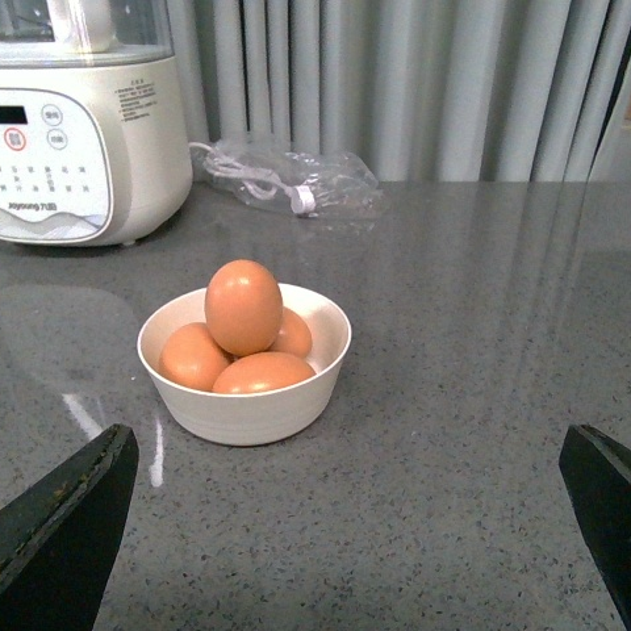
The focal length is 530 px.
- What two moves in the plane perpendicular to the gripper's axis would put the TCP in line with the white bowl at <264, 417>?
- left by 2.4 cm, then down by 10.0 cm
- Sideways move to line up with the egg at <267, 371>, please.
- left by 2.3 cm
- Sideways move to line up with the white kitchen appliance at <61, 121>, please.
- left by 20.0 cm
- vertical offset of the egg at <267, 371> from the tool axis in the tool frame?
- down by 8.5 cm
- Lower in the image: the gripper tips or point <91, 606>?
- point <91, 606>
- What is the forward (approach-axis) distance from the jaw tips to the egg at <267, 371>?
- roughly 14.2 cm
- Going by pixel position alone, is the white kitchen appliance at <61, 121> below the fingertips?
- no
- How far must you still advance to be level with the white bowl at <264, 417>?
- roughly 12.4 cm
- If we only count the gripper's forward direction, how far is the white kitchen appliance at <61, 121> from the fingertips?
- roughly 36.9 cm
